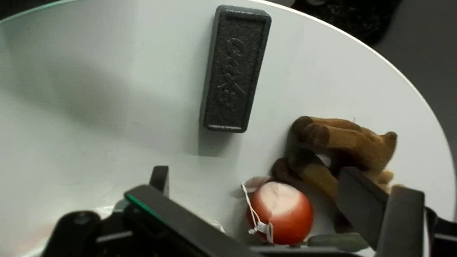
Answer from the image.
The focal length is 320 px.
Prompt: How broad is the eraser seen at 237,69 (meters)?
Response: 0.054 meters

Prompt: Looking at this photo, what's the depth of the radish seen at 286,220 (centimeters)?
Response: 37.4 centimeters

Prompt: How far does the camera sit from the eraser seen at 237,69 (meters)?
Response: 0.329 meters

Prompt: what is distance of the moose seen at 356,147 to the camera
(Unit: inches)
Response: 13.9 inches

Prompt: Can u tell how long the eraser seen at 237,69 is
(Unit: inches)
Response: 5.1 inches

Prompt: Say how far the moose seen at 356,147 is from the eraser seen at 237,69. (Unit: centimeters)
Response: 16.1 centimeters

